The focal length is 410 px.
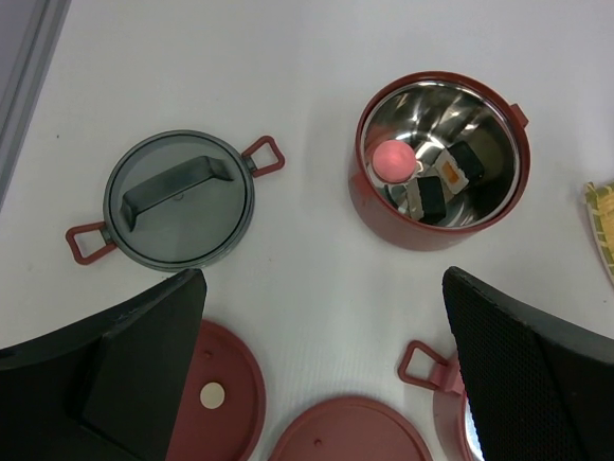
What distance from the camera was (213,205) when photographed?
1.313 feet

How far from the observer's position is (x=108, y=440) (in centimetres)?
8.7

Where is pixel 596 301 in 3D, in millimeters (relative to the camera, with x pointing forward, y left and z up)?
(395, -284, -70)

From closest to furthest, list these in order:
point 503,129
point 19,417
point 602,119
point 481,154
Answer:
point 19,417
point 503,129
point 481,154
point 602,119

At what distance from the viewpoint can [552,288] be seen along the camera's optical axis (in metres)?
0.398

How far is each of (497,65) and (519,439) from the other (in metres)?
0.474

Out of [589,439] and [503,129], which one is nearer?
[589,439]

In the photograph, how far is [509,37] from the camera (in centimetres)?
47.5

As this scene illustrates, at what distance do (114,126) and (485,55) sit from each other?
16.54 inches

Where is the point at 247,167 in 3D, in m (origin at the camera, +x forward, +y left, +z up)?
(0.416, 0.060, 0.063)

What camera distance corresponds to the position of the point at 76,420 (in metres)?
0.077

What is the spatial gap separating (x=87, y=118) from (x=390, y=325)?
1.238 feet

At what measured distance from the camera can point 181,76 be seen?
45.3 centimetres

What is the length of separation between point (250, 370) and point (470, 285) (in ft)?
0.928

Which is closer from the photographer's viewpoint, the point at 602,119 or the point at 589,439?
the point at 589,439

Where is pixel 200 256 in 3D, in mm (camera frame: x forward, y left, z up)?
(389, 99, -25)

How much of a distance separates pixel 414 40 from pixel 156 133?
1.012 feet

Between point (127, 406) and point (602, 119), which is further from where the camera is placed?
point (602, 119)

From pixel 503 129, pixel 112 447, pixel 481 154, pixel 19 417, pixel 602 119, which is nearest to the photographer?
pixel 19 417

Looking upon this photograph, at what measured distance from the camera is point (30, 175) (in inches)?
16.56

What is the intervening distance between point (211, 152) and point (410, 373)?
284 millimetres

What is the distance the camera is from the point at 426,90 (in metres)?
0.358

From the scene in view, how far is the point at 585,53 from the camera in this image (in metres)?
0.471
